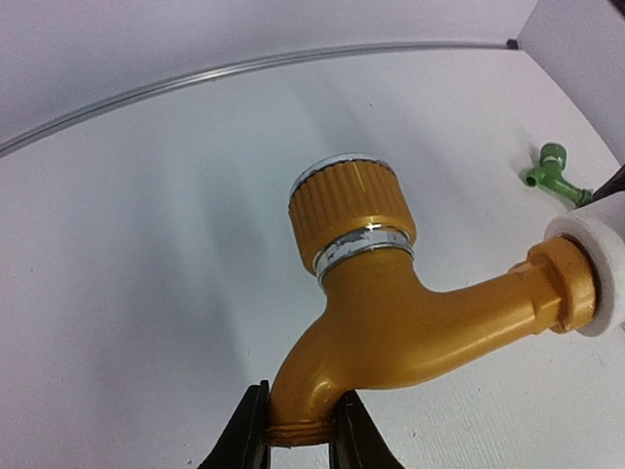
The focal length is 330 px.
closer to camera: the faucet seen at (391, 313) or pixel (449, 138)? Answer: The faucet seen at (391, 313)
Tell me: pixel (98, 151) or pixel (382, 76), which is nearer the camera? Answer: Pixel (98, 151)
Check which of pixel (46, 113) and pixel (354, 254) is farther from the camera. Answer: Pixel (46, 113)
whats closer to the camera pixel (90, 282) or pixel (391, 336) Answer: Pixel (391, 336)
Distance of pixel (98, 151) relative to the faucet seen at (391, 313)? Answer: ~34.9cm
